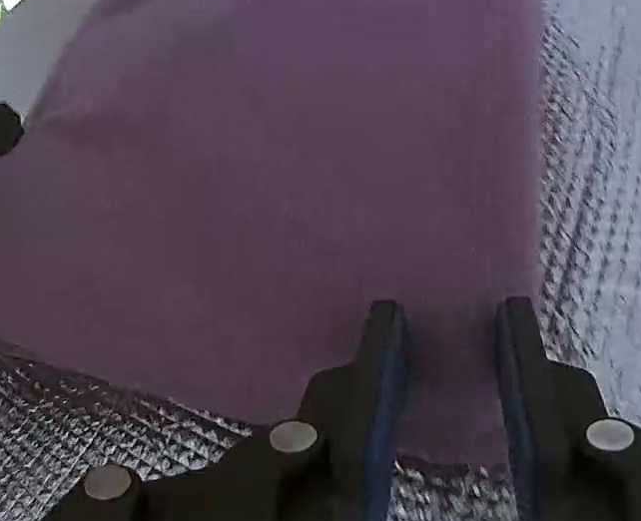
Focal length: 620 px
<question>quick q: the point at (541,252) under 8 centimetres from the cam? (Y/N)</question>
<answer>N</answer>
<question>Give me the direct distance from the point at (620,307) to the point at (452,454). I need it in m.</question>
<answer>0.052 metres</answer>
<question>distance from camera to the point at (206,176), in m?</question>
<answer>0.167 metres</answer>
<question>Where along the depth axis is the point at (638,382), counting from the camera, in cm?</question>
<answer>11.8 centimetres</answer>
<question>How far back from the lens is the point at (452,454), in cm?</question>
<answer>12.2 centimetres</answer>
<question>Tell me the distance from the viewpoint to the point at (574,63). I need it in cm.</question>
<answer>18.8 centimetres</answer>
